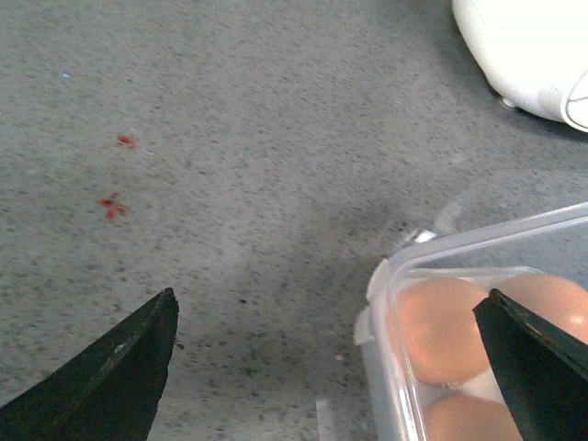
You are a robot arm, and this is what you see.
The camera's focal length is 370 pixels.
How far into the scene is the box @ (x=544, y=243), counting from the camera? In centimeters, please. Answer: 23.9
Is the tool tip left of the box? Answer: yes
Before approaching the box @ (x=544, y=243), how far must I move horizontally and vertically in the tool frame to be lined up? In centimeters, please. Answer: right 15.6 and down 6.0
